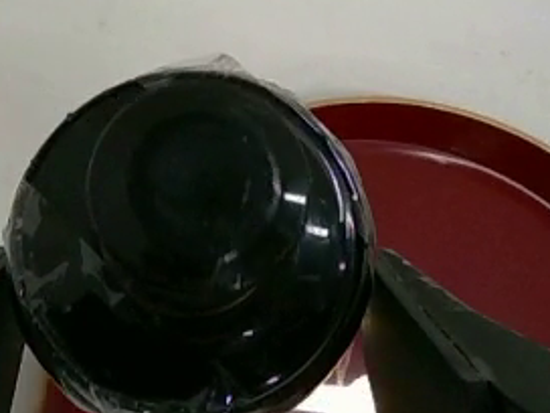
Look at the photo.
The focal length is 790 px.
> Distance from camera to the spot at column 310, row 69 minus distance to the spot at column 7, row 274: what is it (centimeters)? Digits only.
25.7
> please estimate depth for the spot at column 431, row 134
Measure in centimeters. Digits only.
37.4
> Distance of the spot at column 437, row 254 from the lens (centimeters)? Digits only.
36.6
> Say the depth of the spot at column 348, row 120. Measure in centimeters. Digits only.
36.0
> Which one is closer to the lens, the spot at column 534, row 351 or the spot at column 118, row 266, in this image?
spot at column 534, row 351
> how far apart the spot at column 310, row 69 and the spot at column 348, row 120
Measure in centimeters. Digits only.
4.1
